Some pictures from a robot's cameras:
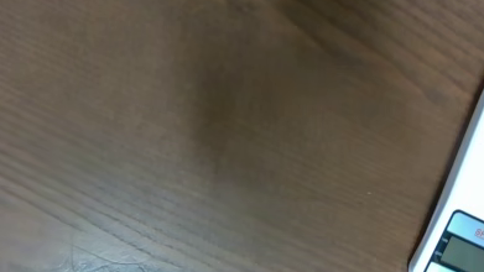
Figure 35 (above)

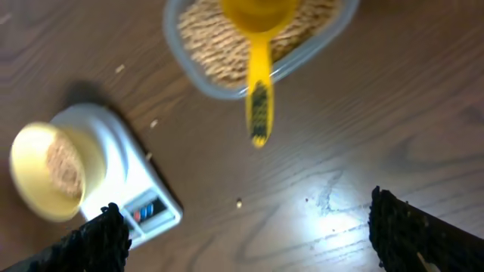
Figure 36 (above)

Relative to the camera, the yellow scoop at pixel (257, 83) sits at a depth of 0.209 m.
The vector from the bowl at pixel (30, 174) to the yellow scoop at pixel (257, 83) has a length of 0.330 m.
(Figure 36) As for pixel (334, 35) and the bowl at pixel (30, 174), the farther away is the bowl at pixel (30, 174).
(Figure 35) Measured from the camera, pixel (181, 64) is 0.282 m away.
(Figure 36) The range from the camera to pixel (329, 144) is 0.276 m.
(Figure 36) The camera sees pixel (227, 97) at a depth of 0.226 m.
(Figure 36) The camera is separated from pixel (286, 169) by 0.296 m.
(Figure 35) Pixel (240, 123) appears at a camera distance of 0.283 m.
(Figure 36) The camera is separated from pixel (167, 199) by 0.334 m.
